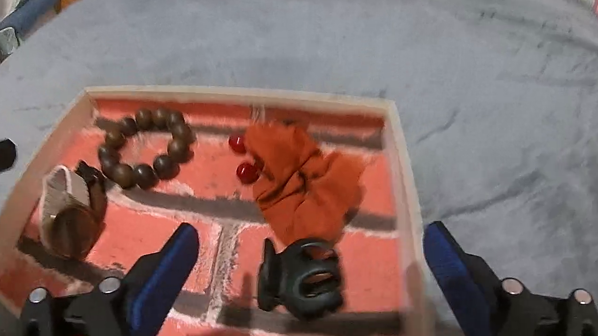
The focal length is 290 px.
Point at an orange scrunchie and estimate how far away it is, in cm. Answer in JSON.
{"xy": [307, 189], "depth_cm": 18.3}
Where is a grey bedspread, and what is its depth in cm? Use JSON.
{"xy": [544, 134], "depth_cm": 26.3}
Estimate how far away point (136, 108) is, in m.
0.266
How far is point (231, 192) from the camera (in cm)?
21.7
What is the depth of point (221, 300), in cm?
15.9
